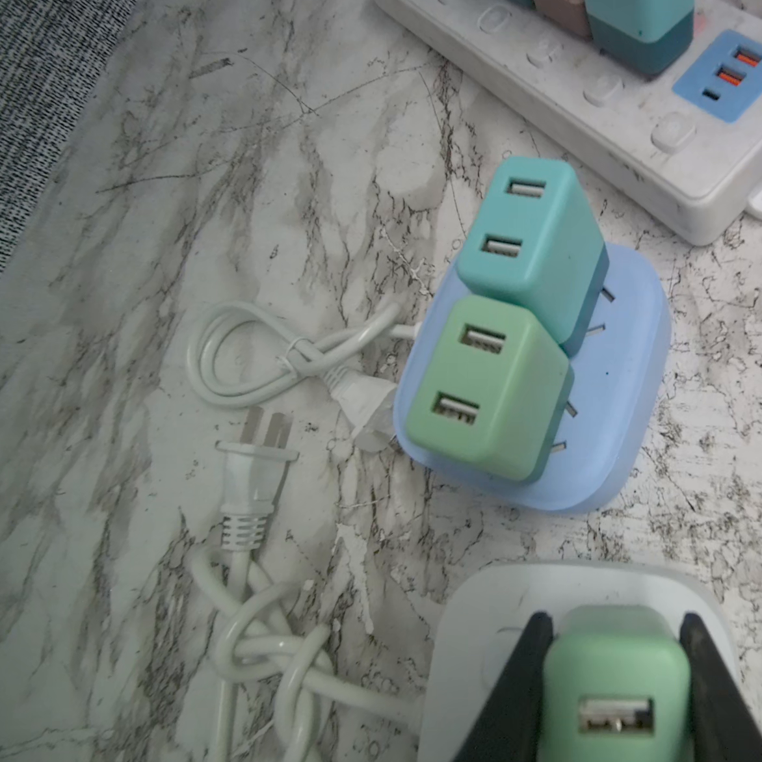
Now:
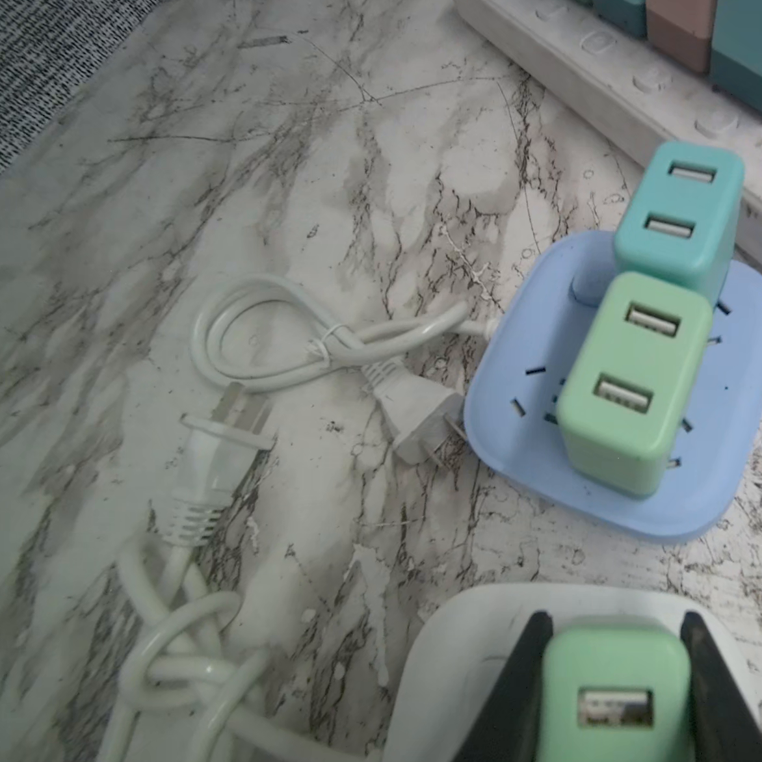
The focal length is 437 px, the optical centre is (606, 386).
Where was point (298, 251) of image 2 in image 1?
[263, 273]
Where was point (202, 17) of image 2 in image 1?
[152, 54]
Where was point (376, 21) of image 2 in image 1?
[305, 26]
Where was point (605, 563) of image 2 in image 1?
[535, 514]
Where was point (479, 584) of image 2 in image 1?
[436, 542]
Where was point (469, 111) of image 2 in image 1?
[394, 109]
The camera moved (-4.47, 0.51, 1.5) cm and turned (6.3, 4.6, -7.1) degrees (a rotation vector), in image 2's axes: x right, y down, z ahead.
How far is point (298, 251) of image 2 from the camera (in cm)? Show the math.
Match in image 1: (263, 273)
Lens distortion: small
Corrected for the turn = (263, 273) rotated by (-6.3, -4.6, 7.1) degrees = (228, 272)
Parallax in x = 228 - 298 = -70 px
Pixels from centre = 228 - 606 = -378 px
Depth = (focal length × move right - pixels from centre × move ahead) / parallax = (437 × (-4.47) - (-378) × 1.5) / (-70) = (-1953.39 - (-567)) / (-70) = -1386.39 / (-70) = 19.8 cm
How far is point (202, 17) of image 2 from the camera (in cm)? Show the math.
Match in image 1: (152, 54)
Lens distortion: small, but non-square pixels can throw off triangulation
Estimated depth ≈ 27.3 cm
